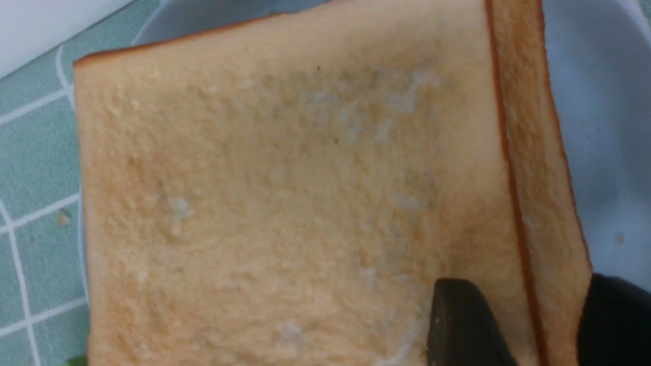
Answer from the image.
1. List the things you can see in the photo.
There are two slices of bread, a pale bluish plate, a green surface with white grid lines, a white object at the upper left corner, and dark gripper fingers.
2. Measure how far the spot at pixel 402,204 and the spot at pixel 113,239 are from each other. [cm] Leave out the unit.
7.7
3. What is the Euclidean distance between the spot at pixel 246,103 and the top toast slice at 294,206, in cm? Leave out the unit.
3.0
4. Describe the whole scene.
Two slices of lightly browned bread are stacked on a pale bluish plate, with the upper one covering most of the lower one. The plate sits on a green surface with a white grid pattern. Two dark gripper fingers reach in from the bottom right, and part of a white object shows at the upper left.
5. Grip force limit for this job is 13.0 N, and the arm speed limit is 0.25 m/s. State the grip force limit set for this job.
13.0 N
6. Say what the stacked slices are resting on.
The stacked slices of bread are resting on a pale bluish plate.
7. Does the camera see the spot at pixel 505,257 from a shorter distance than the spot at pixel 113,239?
Yes.
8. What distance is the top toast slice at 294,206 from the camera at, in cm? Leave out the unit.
13.4
